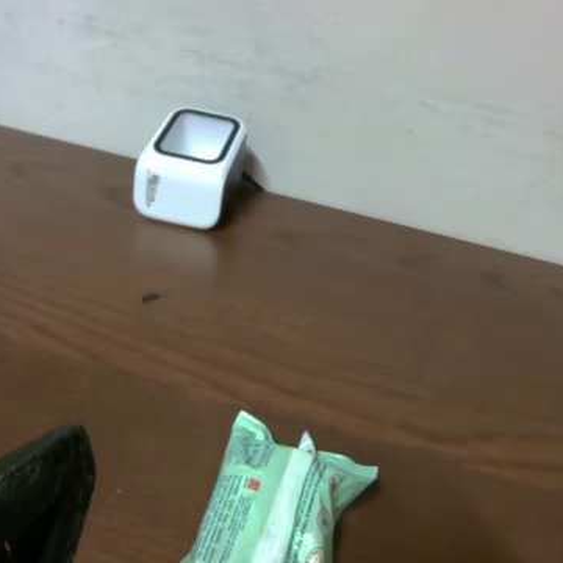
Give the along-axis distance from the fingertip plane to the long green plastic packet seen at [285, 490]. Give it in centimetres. approximately 10.2 centimetres
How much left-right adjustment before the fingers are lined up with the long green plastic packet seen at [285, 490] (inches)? left by 1.0 inches
